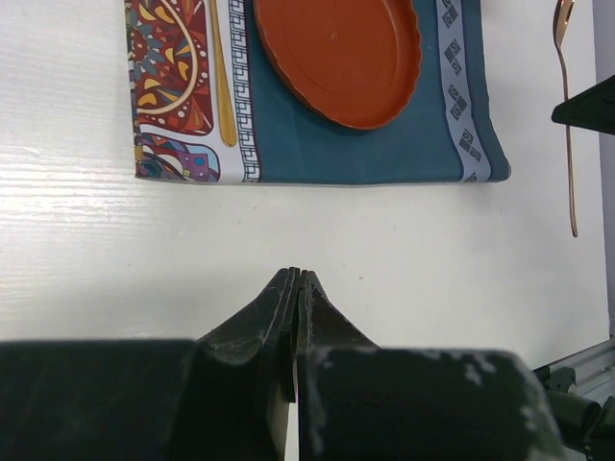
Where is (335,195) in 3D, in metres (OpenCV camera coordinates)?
(0.021, -0.033, 0.327)

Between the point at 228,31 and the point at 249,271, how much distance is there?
0.178 meters

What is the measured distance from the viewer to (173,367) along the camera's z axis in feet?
0.108

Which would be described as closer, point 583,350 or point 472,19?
point 472,19

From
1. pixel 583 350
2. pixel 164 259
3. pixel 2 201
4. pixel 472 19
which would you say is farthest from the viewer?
pixel 583 350

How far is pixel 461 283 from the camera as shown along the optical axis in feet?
1.367

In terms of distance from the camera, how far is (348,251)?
13.09 inches

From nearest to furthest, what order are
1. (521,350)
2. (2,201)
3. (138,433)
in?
(138,433), (2,201), (521,350)

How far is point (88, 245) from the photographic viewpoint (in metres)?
0.226

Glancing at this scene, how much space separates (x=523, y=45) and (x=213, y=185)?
1.574 ft

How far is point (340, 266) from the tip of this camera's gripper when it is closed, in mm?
181

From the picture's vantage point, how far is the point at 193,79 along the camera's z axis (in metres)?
0.258

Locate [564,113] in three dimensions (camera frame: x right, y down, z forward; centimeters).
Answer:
(20.6, -9.8, 30.3)

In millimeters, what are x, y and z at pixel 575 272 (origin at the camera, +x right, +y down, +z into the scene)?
(400, 58, 564)

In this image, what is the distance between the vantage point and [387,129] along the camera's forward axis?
1.164 ft

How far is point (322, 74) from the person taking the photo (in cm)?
31.8

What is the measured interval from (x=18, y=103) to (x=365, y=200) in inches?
10.13

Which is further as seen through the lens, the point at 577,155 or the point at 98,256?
the point at 577,155

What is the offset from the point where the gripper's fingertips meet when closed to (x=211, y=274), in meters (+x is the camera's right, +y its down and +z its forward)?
(-0.066, 0.012, 0.117)

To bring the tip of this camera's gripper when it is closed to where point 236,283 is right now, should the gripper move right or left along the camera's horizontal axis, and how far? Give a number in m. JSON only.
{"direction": "left", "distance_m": 0.050}

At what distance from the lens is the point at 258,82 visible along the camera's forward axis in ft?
0.937

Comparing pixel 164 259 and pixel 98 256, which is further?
pixel 164 259

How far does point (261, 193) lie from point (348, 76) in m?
0.138

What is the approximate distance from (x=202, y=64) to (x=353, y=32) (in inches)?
5.97

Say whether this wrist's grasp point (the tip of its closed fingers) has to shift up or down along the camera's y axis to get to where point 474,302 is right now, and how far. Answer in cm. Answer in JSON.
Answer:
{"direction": "down", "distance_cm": 6.2}

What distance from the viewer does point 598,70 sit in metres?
0.634

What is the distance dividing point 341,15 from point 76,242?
0.282 meters
